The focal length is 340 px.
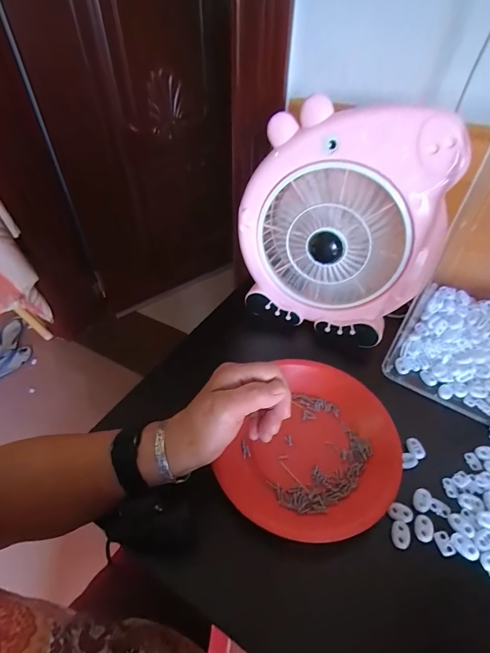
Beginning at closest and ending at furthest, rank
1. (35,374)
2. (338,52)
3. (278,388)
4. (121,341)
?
(278,388), (338,52), (35,374), (121,341)

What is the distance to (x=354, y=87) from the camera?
51.4cm

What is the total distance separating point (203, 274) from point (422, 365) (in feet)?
4.507

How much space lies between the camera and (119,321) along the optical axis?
1.644 meters

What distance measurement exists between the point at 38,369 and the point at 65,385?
0.133 m

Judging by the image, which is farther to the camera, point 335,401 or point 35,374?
point 35,374

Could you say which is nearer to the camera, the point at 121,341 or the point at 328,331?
the point at 328,331

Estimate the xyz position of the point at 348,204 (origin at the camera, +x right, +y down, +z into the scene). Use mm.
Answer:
(116, -137, 377)

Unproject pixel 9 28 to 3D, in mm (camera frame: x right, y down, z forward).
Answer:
(-581, -737, 832)

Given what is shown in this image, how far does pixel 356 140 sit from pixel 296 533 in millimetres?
385

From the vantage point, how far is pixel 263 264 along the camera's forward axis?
1.577ft

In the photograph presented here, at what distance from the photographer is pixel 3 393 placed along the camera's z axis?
132.7 centimetres

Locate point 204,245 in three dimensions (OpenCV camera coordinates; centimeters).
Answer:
(-18.2, -36.2, 150.1)

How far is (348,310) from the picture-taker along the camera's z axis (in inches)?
18.06

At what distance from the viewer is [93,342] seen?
1.763 metres

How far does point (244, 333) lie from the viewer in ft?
1.689

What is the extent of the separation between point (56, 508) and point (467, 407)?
455 mm

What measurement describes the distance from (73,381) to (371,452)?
4.450 ft

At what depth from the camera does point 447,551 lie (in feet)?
0.999

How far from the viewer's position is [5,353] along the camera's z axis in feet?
4.570

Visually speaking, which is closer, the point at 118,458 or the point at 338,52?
the point at 118,458

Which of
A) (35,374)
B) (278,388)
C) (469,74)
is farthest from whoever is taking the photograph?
(35,374)

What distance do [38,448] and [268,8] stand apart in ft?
1.777
